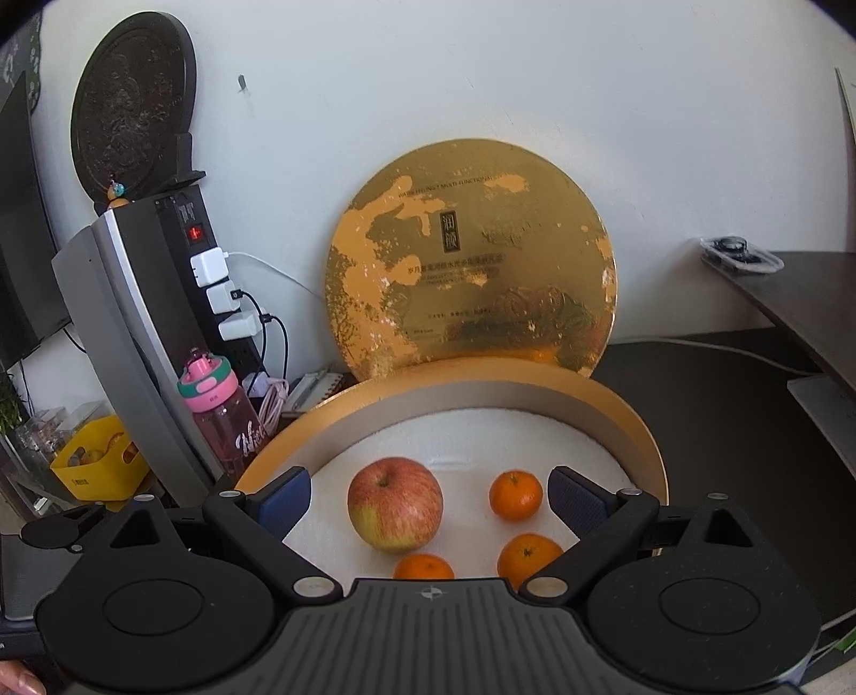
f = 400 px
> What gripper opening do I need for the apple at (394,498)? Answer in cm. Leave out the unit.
7.5
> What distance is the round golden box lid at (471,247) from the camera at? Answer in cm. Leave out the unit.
43.2
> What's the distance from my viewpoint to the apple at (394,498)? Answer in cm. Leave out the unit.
28.7
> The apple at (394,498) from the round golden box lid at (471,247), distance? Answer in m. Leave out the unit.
0.287
